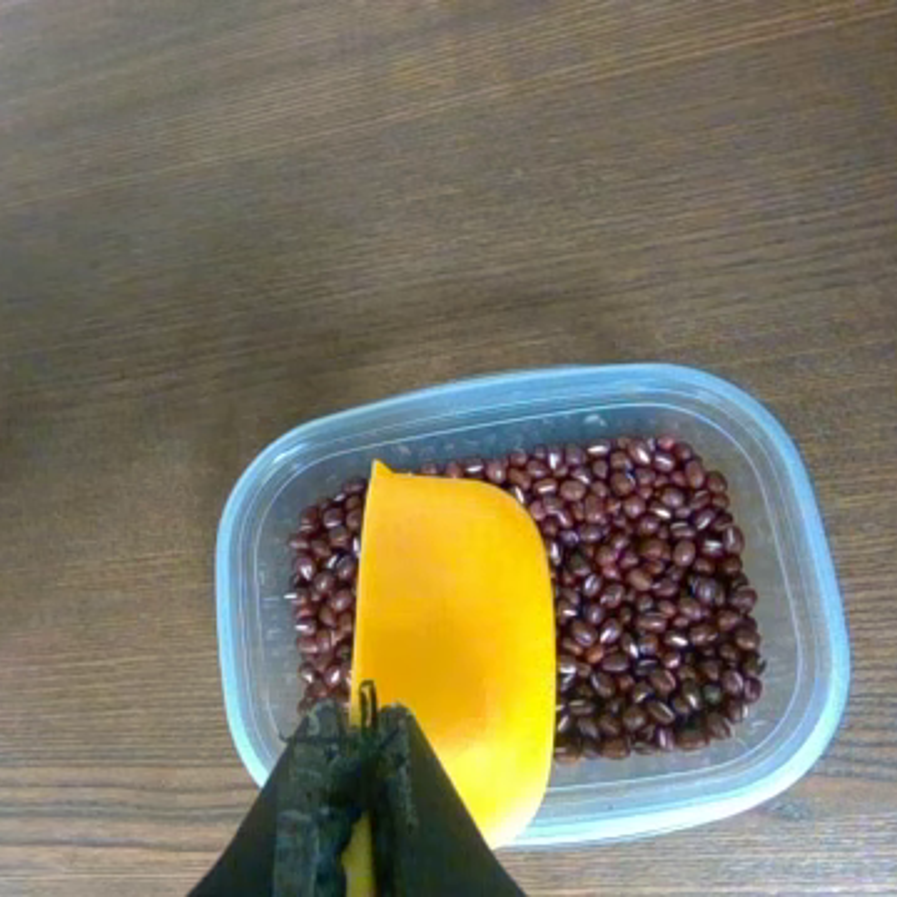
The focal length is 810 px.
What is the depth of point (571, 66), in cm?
32.8
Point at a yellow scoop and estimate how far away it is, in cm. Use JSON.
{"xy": [457, 594], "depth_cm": 11.4}
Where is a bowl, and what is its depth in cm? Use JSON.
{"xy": [656, 793], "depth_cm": 20.3}
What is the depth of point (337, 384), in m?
0.32
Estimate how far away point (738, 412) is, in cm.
20.9
